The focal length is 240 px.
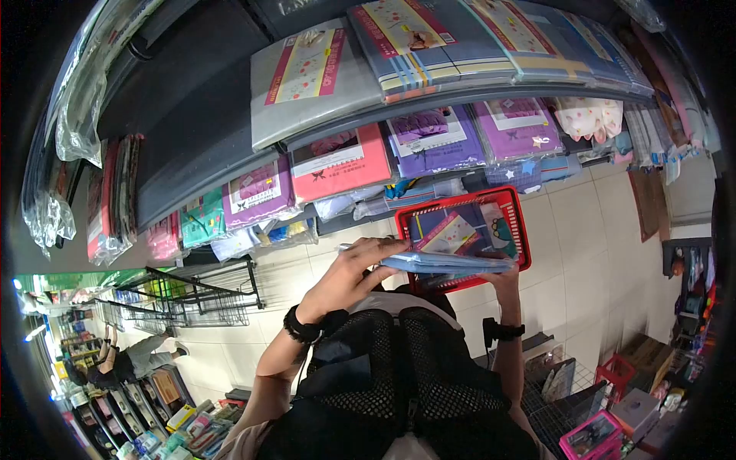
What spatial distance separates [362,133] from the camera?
627 mm

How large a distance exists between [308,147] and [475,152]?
48.7 centimetres

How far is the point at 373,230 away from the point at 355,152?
899mm

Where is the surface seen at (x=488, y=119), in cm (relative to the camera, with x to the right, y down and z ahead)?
(33.8, -32.4, 56.7)

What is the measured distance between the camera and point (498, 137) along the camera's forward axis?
0.564 m

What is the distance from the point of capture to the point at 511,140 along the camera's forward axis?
56.7 cm

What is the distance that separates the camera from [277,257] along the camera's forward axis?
161.3 cm

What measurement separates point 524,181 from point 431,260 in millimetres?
841

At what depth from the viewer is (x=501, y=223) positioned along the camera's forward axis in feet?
2.709

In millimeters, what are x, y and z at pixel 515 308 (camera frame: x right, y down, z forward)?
(315, 171, 429)

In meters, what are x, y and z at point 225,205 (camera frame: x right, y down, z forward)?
(-0.508, -0.090, 0.700)

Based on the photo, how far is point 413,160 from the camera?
619 mm

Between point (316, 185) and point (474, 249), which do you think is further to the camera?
point (474, 249)

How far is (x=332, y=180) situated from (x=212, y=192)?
1.589ft

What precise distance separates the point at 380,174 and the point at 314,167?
0.605 ft

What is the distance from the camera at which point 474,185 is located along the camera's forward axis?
4.569ft

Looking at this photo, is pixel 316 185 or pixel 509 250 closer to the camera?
pixel 316 185

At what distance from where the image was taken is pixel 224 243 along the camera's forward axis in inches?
44.10

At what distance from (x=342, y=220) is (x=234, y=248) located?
65.9 centimetres

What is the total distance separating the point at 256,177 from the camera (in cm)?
68.5

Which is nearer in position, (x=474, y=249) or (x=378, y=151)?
(x=378, y=151)
